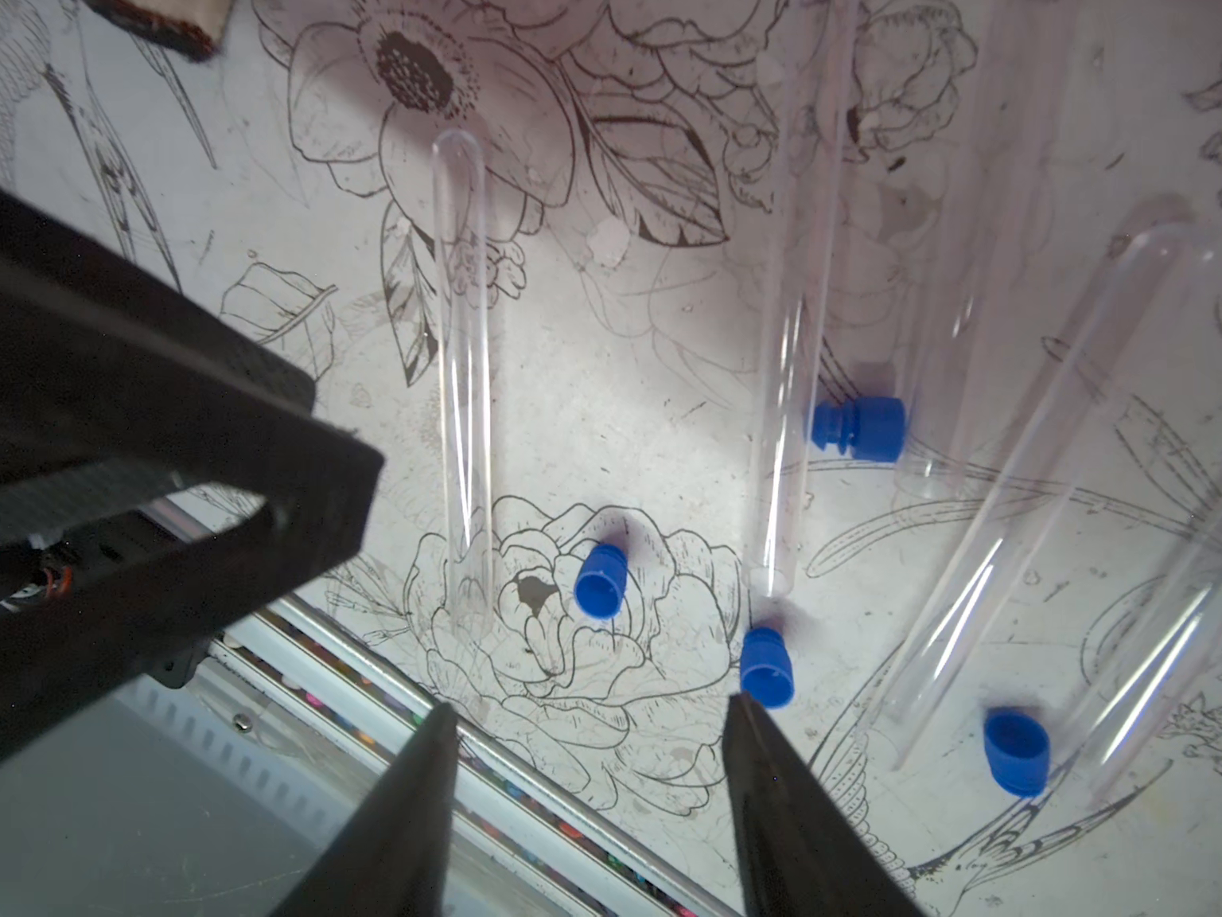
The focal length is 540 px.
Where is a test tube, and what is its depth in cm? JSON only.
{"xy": [816, 43], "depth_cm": 12.0}
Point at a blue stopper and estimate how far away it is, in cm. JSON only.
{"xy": [604, 570], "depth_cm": 15.9}
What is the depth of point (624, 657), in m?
0.192
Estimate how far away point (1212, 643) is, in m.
0.143
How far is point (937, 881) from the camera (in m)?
0.192
